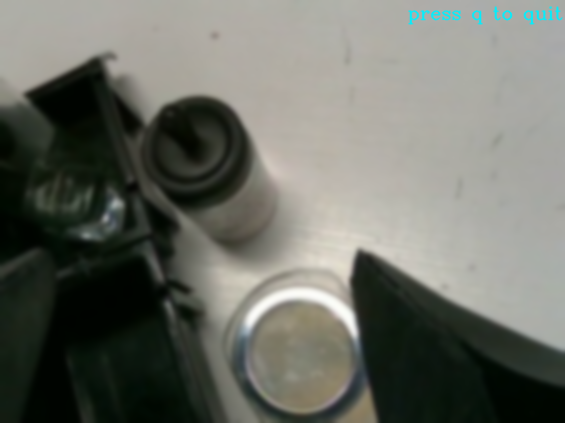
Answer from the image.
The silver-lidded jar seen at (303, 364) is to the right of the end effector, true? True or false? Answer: true
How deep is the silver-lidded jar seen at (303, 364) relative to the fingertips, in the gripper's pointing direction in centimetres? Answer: 2.8 centimeters in the pointing direction.
